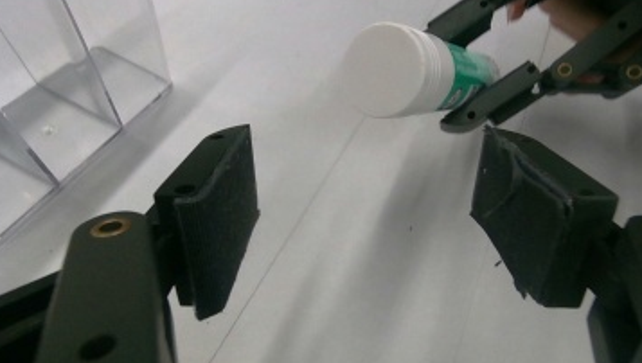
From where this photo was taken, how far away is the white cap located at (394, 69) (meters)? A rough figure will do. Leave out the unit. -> 0.12
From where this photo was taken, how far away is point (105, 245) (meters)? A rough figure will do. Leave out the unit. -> 0.07
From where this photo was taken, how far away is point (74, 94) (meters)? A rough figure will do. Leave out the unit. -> 0.20
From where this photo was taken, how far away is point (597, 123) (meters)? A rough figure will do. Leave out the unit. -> 0.27
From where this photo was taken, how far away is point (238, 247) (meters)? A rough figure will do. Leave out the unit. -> 0.10
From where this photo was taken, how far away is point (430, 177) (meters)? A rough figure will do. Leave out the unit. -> 0.22
